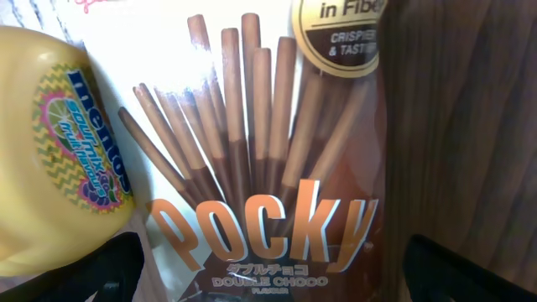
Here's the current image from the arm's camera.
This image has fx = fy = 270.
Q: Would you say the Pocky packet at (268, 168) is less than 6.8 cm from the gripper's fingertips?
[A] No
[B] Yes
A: [B]
